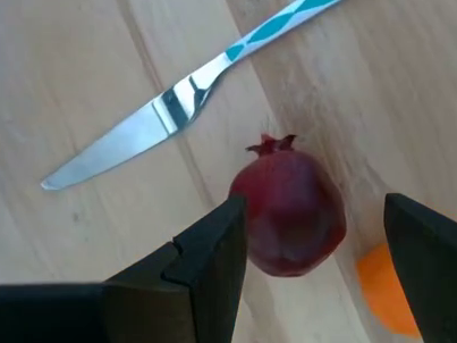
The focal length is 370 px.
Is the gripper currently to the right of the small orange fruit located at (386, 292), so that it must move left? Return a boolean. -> false
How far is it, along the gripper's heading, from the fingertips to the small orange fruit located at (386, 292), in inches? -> Roughly 0.9 inches.
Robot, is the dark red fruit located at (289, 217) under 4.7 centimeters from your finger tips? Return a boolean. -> true
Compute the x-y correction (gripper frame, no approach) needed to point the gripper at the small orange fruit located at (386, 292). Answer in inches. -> Right by 1.3 inches / down by 2.1 inches.
